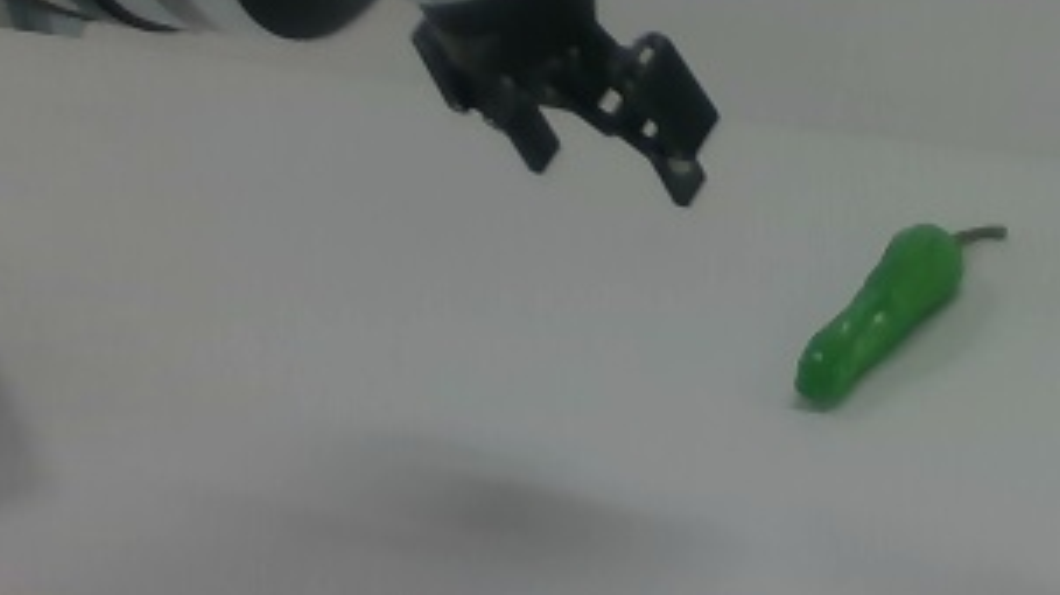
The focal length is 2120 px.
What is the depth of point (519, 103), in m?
1.054
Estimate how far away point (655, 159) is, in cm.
99.6
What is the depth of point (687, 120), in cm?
98.2
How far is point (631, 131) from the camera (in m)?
0.986
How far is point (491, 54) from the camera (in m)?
0.940
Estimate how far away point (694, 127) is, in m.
0.980
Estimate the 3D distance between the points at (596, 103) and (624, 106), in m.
0.013
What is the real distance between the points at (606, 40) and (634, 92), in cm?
3.0
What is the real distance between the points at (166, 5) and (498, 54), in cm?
17.3
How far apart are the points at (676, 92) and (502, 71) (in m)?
0.080
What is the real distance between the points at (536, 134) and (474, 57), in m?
0.127
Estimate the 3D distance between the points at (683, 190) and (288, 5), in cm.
27.8
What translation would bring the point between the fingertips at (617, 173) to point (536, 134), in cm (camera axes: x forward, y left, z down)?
1.2, 4.1, -2.0
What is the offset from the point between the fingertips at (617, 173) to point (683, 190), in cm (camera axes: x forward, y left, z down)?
-3.6, -3.4, 0.9
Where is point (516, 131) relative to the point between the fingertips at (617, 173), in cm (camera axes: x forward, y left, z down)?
-0.2, 5.0, -2.1
